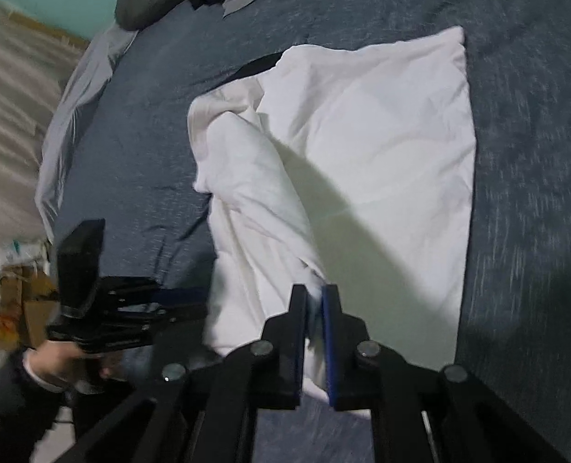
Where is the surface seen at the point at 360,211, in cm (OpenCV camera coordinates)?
(6.3, -1.7, 22.8)

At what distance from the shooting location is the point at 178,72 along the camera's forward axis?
0.532 metres

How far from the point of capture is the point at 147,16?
821 millimetres

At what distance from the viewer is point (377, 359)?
0.075 metres

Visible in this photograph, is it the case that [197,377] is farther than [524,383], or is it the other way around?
[524,383]

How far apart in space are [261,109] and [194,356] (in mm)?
311

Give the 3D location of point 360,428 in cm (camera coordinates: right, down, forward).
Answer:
(5.7, 16.5, 18.6)

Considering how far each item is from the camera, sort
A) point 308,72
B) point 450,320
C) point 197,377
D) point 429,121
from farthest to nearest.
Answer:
point 308,72
point 429,121
point 450,320
point 197,377

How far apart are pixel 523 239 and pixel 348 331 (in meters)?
0.163

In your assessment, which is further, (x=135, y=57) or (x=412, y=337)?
(x=135, y=57)

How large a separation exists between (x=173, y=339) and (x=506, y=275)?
1.244ft

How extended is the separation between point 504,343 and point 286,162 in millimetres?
258

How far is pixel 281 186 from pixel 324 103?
0.129 meters

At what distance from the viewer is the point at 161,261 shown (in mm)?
406

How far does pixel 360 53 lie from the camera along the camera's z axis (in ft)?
0.833

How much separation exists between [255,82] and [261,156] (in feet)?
0.521

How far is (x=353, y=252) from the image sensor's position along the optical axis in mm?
224

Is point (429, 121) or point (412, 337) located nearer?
point (412, 337)

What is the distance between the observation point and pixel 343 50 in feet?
0.859

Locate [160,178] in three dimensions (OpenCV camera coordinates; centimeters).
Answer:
(-21.9, -9.0, 45.1)

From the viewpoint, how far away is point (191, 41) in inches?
21.82

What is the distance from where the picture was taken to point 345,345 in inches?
3.44

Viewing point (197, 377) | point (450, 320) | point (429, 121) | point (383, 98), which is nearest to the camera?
point (197, 377)
